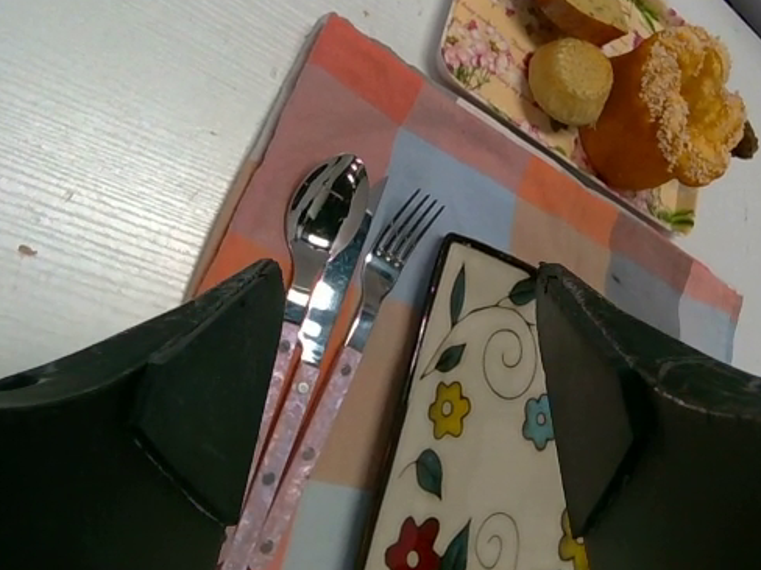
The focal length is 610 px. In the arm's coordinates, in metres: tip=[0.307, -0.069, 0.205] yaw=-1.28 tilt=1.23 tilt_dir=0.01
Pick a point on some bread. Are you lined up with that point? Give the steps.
Bread: at (568, 69)
Where the gripper would land if lowered straight down: (184, 316)
Offset right in the picture ≈ 0.232 m
Offset up in the picture ≈ 0.180 m
Picture right, in the arm's axes = (cos(yaw), sin(yaw)) = (cos(-1.28), sin(-1.28)) = (0.287, -0.958)
Picture up, in the arm's axes = (-sin(yaw), cos(yaw)) = (0.958, 0.287)
Move = offset right × picture right + offset up × picture up = 0.232 × (0.287, -0.958) + 0.180 × (0.958, 0.287) = (0.239, -0.171) m
New position = tip + move = (0.307, -0.069) + (0.239, -0.171) = (0.546, -0.240) m
Length of the move = √(0.239² + (-0.171)²) = 0.294 m
Lined up (within 0.02 m)? 0.294 ≥ 0.02, so no
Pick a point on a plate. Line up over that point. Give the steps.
Plate: at (495, 28)
Where the gripper would land if lowered straight down: (184, 316)
Offset right in the picture ≈ 0.196 m
Offset up in the picture ≈ 0.216 m
Picture right, in the arm's axes = (cos(yaw), sin(yaw)) = (cos(-1.28), sin(-1.28)) = (0.287, -0.958)
Picture up, in the arm's axes = (-sin(yaw), cos(yaw)) = (0.958, 0.287)
Move = offset right × picture right + offset up × picture up = 0.196 × (0.287, -0.958) + 0.216 × (0.958, 0.287) = (0.263, -0.126) m
New position = tip + move = (0.307, -0.069) + (0.263, -0.126) = (0.570, -0.195) m
Length of the move = √(0.263² + (-0.126)²) = 0.292 m
Already lined up (within 0.02 m)? 0.292 ≥ 0.02, so no
